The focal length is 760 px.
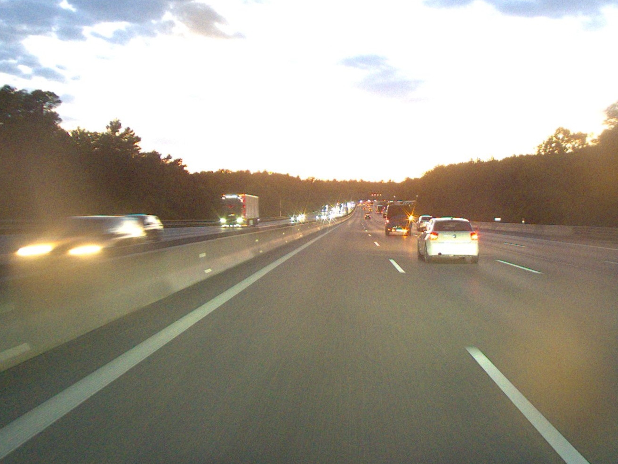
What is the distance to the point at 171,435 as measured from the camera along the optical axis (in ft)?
17.7

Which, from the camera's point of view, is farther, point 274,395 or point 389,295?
point 389,295

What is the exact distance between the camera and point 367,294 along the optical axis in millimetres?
14525

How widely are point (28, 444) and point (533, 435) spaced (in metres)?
3.41

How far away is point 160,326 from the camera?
10.5 meters

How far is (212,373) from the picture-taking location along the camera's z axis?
24.4ft

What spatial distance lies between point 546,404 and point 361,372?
1903 millimetres

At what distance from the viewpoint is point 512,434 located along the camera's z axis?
17.5ft

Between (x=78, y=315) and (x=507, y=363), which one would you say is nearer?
(x=507, y=363)

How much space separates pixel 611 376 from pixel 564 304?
6105mm

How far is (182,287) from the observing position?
595 inches

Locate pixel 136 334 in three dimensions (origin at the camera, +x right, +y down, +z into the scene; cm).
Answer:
(-215, 122, 976)

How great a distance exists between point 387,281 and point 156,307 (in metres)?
6.41

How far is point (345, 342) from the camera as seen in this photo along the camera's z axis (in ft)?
30.0

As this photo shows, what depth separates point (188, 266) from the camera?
16.4 metres

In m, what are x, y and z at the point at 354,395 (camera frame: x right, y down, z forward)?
(0.39, 1.32, 6.44)

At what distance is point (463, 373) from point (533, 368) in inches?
35.2

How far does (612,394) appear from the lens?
6.45m

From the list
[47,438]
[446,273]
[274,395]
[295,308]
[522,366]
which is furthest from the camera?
[446,273]

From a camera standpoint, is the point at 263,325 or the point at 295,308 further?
the point at 295,308

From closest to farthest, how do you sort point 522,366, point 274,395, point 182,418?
point 182,418
point 274,395
point 522,366

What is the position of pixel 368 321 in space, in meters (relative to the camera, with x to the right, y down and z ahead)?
(0.86, 1.22, 10.94)

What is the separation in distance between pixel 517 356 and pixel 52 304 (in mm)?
5364
